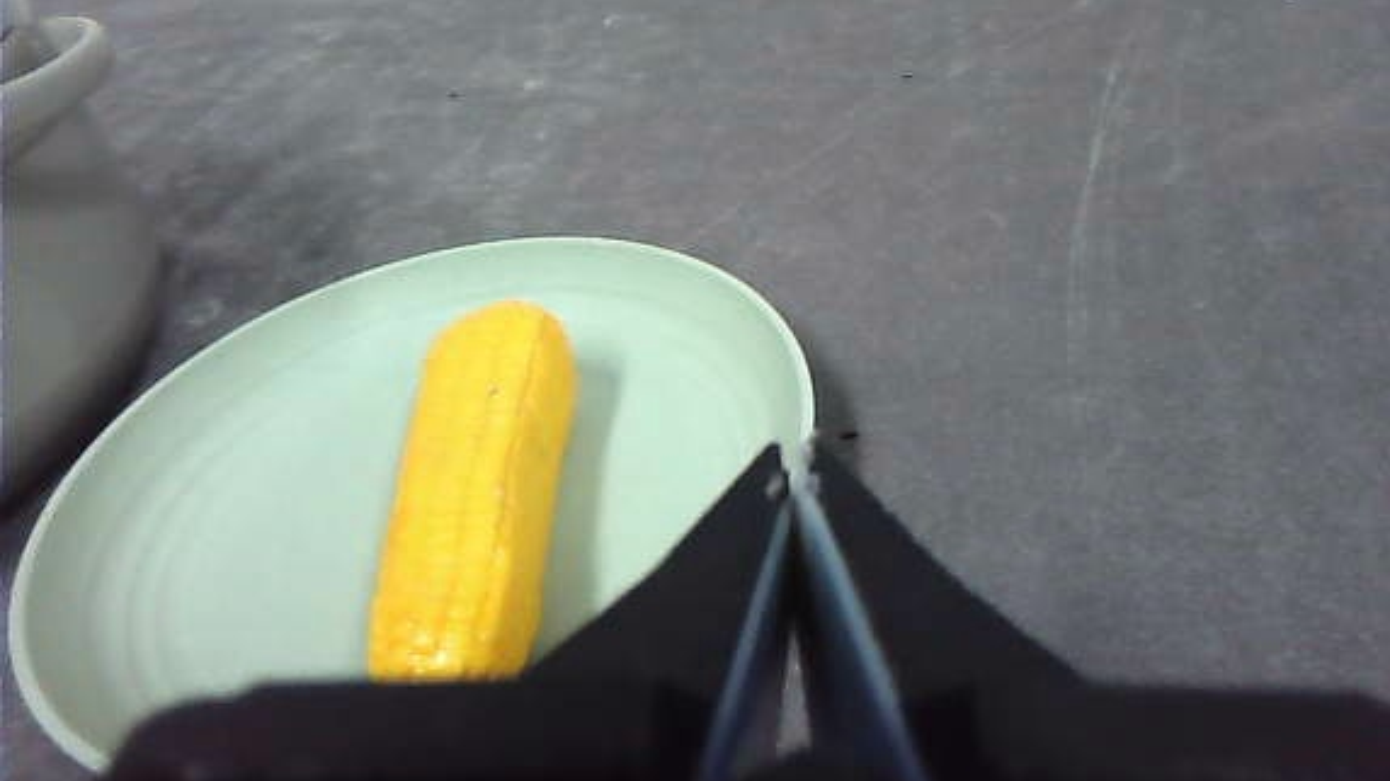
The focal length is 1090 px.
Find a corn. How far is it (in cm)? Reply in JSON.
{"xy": [462, 571], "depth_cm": 23.8}
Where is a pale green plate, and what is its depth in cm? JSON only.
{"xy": [202, 559], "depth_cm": 29.5}
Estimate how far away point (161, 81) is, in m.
0.615
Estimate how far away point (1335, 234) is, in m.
0.372
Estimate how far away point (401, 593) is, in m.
0.237
